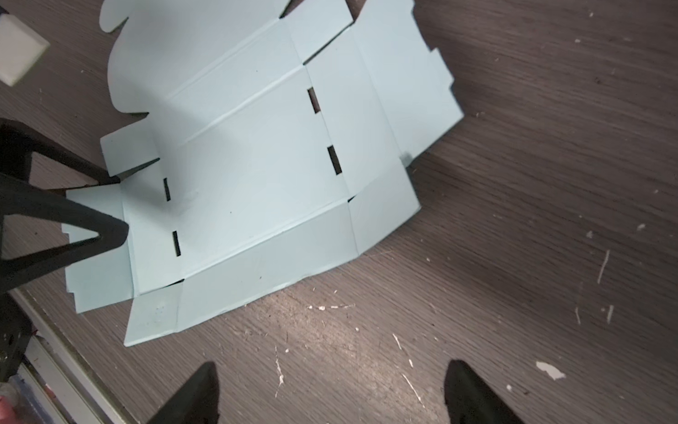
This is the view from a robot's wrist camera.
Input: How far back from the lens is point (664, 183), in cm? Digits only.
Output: 15.2
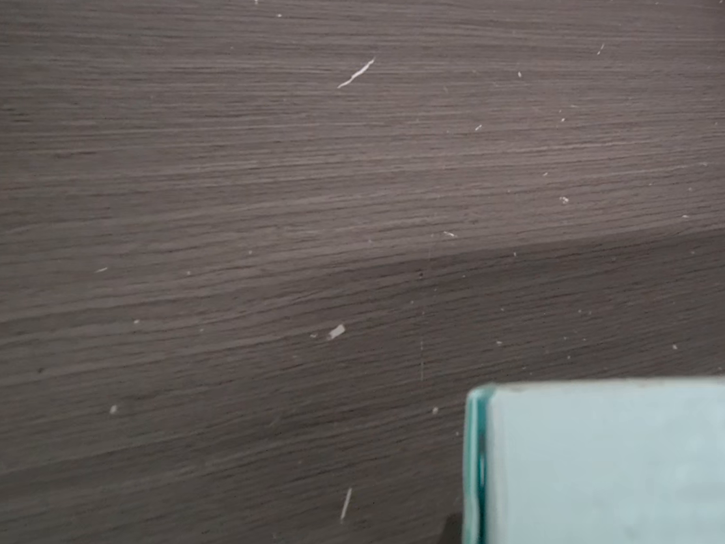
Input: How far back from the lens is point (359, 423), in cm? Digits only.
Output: 16.5
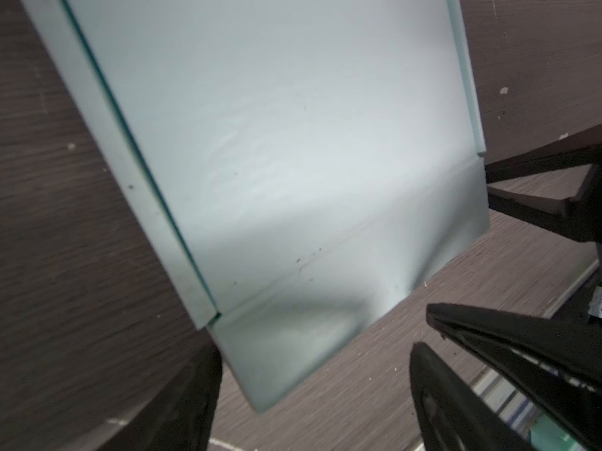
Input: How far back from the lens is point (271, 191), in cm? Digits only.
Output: 8.2
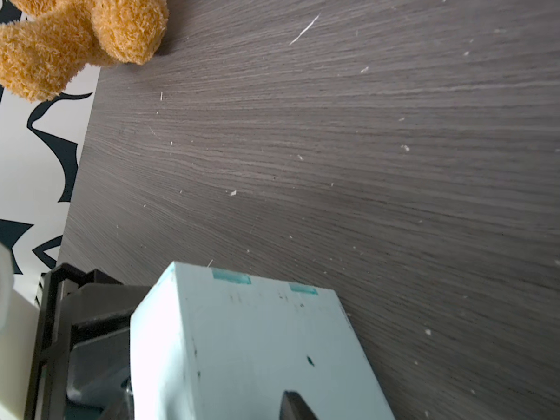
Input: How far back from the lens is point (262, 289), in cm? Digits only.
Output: 13.3
